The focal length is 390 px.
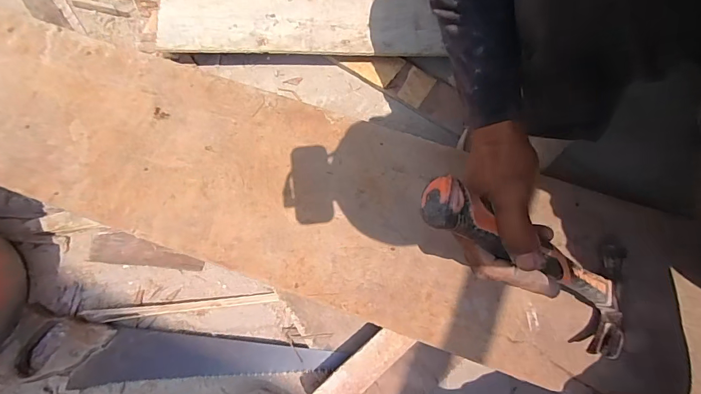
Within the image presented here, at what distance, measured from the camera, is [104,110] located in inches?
22.33

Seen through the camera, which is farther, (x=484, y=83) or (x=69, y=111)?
(x=69, y=111)

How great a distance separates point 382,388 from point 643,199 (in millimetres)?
423

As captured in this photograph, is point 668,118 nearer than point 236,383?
No

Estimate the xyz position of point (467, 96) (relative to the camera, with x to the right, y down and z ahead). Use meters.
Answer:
(0.100, -0.086, 0.327)

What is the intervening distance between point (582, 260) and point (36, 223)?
28.56 inches

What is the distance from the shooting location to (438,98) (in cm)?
58.3

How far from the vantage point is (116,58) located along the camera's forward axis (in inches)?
23.48

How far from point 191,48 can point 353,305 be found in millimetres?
425

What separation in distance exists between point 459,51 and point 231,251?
34.6 cm

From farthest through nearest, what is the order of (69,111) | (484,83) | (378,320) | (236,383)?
(69,111)
(236,383)
(378,320)
(484,83)

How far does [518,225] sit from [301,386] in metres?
0.379

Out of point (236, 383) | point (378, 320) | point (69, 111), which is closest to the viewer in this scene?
point (378, 320)

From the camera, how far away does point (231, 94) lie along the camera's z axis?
0.567 meters

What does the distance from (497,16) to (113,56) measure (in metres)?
0.560

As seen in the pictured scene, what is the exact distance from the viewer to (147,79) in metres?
0.581

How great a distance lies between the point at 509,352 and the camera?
43.7 cm

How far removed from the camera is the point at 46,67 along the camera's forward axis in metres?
0.598

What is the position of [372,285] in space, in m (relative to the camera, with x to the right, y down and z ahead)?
(0.028, 0.106, 0.466)

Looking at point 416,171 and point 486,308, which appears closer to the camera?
point 486,308

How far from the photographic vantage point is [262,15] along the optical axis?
1.890ft

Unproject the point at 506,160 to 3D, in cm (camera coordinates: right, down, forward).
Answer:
(12.3, -2.9, 29.9)

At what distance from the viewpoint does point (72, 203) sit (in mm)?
520
